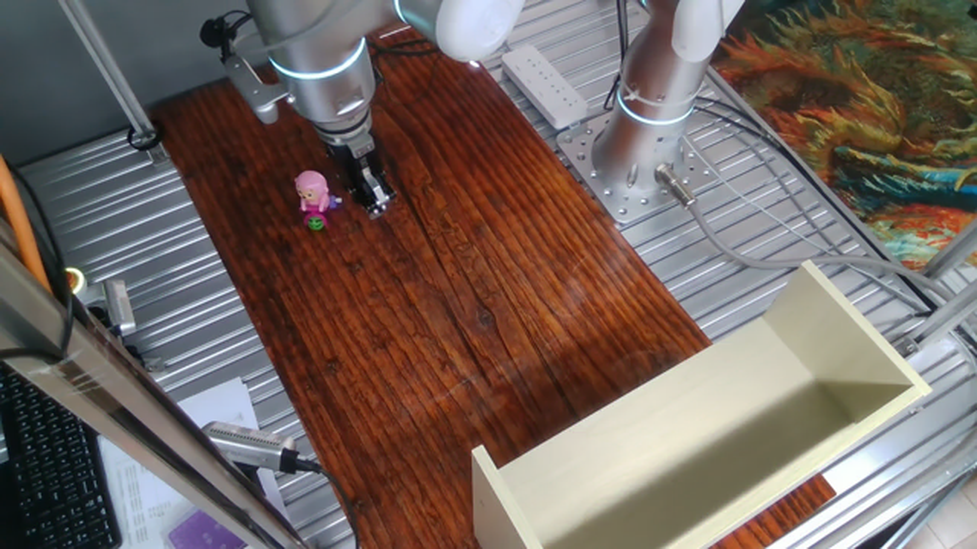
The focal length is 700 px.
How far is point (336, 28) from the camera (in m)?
0.67
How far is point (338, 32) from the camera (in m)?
0.67
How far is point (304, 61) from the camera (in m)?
0.69
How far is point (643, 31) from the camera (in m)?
1.01
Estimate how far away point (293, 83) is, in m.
0.72
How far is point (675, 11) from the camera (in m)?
0.92
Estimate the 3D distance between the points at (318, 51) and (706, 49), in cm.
57.9
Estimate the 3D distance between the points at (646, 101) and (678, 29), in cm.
15.2
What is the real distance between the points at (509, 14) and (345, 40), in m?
0.16
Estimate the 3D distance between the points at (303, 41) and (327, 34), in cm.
2.4
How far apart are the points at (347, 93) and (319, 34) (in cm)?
8.8
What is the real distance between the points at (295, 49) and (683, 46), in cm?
55.2
